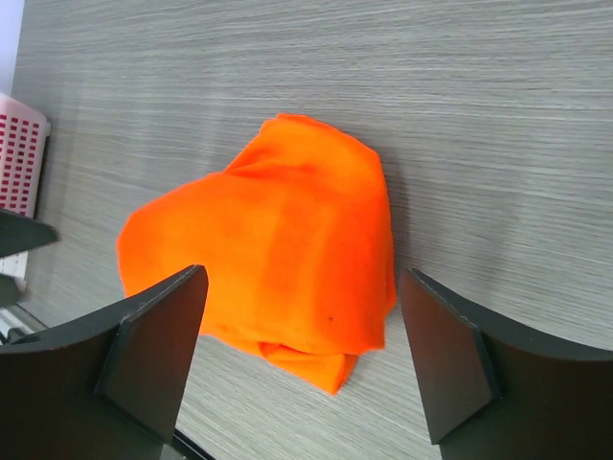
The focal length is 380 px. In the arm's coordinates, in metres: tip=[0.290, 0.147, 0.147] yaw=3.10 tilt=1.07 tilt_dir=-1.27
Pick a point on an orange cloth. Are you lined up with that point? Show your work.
Orange cloth: at (288, 229)
Spot straight below the gripper: (374, 272)
Error right in the picture ≈ -0.049 m
Error up in the picture ≈ 0.026 m
Picture right, in the arm's axes = (cos(yaw), sin(yaw)) = (cos(3.10), sin(3.10)) = (-0.999, 0.042)
Picture up, in the arm's axes = (-sin(yaw), cos(yaw)) = (-0.042, -0.999)
Move = error right · picture right + error up · picture up = -0.049 · (-0.999, 0.042) + 0.026 · (-0.042, -0.999) = (0.048, -0.028) m
Target = tip + move = (0.290, 0.147) + (0.048, -0.028) = (0.338, 0.119) m
Length of the move = √(0.048² + (-0.028)²) = 0.056 m
Lined up (within 0.02 m)? 0.056 ≥ 0.02, so no
